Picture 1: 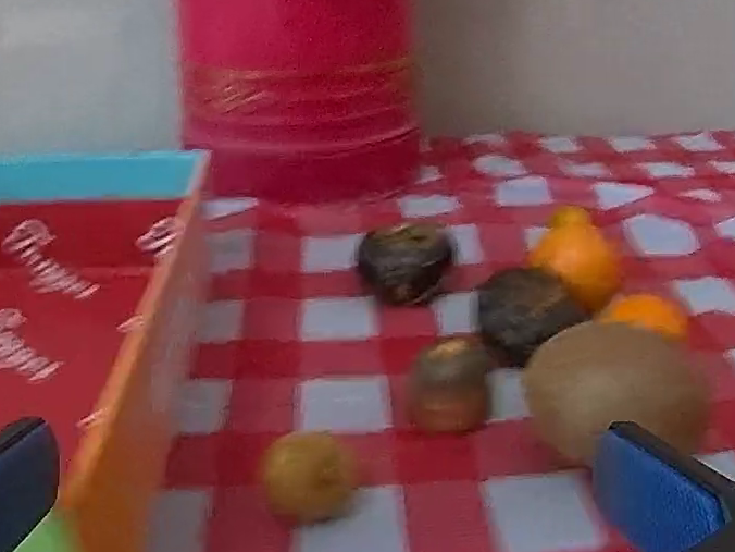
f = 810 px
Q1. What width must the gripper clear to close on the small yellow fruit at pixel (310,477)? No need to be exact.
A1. ~27mm

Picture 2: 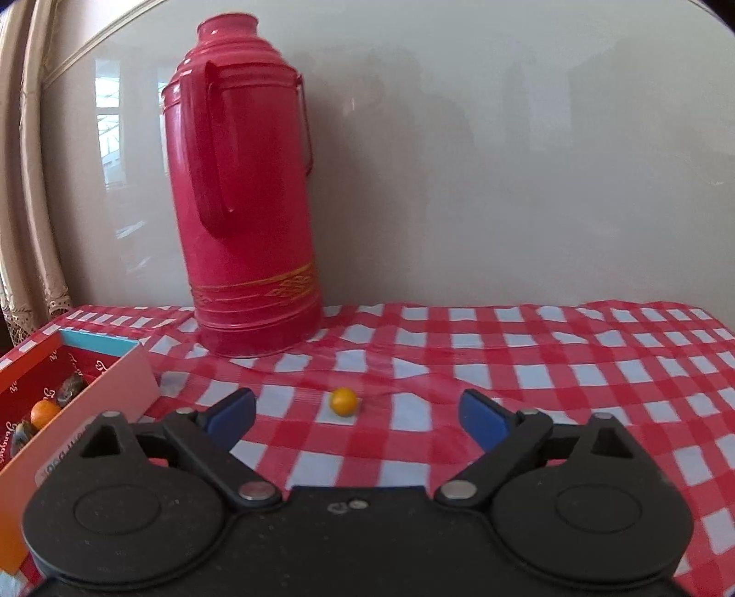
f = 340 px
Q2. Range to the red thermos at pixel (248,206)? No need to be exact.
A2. ~281mm

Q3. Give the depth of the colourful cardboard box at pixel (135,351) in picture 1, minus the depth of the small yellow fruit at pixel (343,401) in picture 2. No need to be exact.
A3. -41mm

